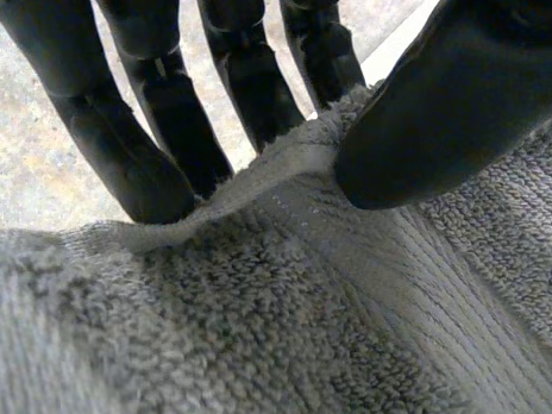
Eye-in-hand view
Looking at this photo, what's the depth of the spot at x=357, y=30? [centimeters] Depth: 67.3 cm.
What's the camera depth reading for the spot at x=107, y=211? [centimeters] Estimated at 57.9 cm.
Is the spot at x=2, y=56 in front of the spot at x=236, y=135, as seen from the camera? yes
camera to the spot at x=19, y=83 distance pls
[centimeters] Maybe 52.8 cm.
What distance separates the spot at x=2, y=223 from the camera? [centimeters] I'd estimate 54.0 cm.
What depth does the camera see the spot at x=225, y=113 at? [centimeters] That's 61.7 cm.
